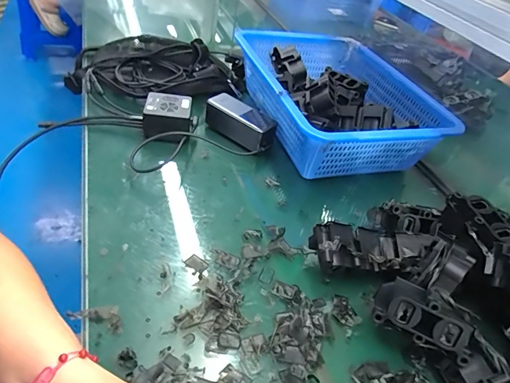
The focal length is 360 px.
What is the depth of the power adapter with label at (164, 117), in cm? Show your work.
Endpoints: (167, 93), (167, 141)
Physical span ~ 8.3 cm
Span in pixels = 141 - 93 = 48 px
Distance from the camera = focal length * physical span / span in pixels = 360 * 8.3 / 48 = 62.3 cm
